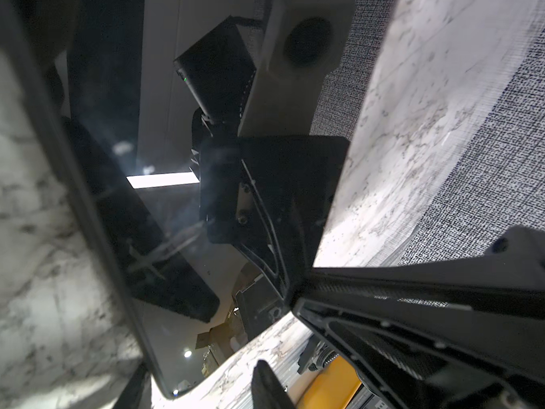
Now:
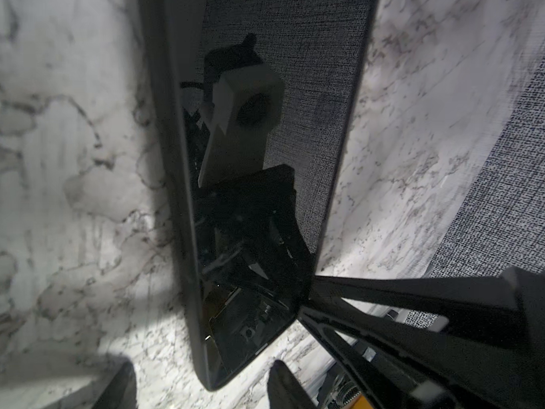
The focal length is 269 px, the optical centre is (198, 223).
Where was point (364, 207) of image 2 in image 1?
[363, 168]
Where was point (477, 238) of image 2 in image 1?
[465, 199]
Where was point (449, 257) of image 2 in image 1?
[435, 219]
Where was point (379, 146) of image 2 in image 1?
[390, 90]
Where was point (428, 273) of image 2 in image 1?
[413, 235]
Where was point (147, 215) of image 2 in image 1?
[26, 188]
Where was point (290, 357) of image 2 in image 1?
[271, 335]
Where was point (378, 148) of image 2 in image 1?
[389, 92]
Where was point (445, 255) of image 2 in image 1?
[431, 216]
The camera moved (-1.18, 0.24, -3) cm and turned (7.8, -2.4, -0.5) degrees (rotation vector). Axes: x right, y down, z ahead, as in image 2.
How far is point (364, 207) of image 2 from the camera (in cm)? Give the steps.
Same point in image 1: (363, 168)
Lens distortion: small
With the camera's turn undone = (363, 168) rotated by (-7.8, 2.4, 0.5) degrees = (376, 206)
Disparity in x = 376 − 364 = 12 px
Pixels from centre = 376 − 198 = 178 px
Depth = (focal length × move right − pixels from centre × move ahead) / disparity = (269 × (-1.18) − 178 × (-3)) / 12 = (-317.42 − (-534)) / 12 = 216.58 / 12 = 18.0 cm
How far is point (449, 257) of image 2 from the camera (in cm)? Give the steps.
Same point in image 1: (435, 219)
Lens distortion: small
With the camera's turn undone = (435, 219) rotated by (-7.8, 2.4, 0.5) degrees = (458, 259)
Disparity in x = 458 − 449 = 9 px, too small to triangulate
Depth by eye ≈ 52.5 cm
